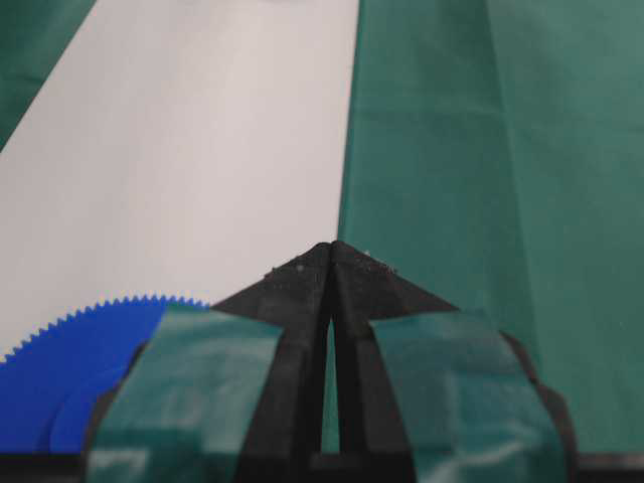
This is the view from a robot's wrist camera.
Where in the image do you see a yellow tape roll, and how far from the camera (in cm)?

I don't see a yellow tape roll.

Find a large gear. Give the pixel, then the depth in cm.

(60, 363), 29.7 cm

